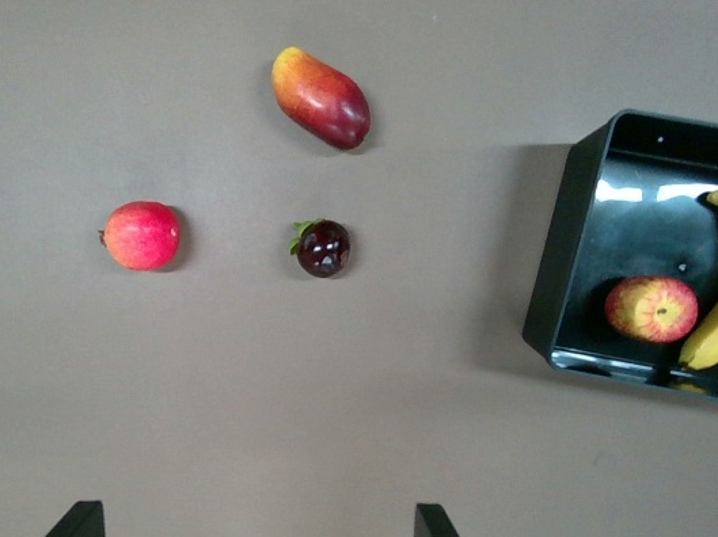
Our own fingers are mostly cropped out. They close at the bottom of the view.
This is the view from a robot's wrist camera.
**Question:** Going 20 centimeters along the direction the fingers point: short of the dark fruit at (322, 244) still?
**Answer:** Yes

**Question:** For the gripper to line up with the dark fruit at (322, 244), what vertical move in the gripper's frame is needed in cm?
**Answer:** Up 11.8 centimeters

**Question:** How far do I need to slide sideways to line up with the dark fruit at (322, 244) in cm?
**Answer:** Right 4.1 centimeters

